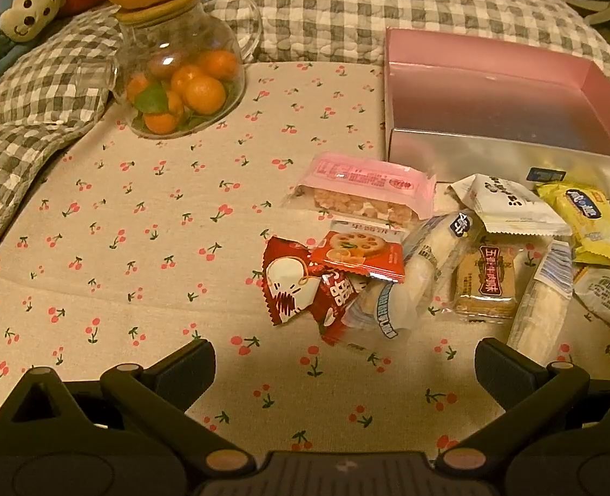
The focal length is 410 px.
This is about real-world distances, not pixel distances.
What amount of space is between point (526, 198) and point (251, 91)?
293 millimetres

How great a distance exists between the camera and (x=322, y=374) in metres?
0.217

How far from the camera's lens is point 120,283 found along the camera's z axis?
0.880 ft

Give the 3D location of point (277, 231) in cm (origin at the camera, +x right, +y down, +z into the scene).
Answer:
(-1.9, -1.2, 28.4)

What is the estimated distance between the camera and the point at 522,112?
34.7cm

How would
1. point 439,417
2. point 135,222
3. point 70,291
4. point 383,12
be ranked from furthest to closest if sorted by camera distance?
point 383,12 → point 135,222 → point 70,291 → point 439,417

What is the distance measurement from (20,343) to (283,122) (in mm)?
296

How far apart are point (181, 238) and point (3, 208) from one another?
0.587 ft

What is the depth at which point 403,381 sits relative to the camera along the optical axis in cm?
20.9

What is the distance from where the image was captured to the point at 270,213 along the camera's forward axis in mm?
294

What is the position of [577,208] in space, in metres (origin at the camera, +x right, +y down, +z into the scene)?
(0.195, -0.029, 0.241)

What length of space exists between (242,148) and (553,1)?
475 mm

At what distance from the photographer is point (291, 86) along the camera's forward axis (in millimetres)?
396

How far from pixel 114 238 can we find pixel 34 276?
8.0cm

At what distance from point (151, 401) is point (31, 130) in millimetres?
394

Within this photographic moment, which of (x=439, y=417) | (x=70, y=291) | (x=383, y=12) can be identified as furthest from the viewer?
(x=383, y=12)

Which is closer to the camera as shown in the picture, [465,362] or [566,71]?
[465,362]

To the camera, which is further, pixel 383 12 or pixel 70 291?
pixel 383 12

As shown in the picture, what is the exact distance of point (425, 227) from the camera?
0.805 feet

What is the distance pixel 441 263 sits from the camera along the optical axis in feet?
0.733

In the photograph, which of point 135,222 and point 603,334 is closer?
point 603,334

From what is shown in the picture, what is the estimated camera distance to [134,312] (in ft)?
0.828

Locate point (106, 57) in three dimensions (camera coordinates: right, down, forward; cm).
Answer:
(-23.6, -21.9, 39.1)
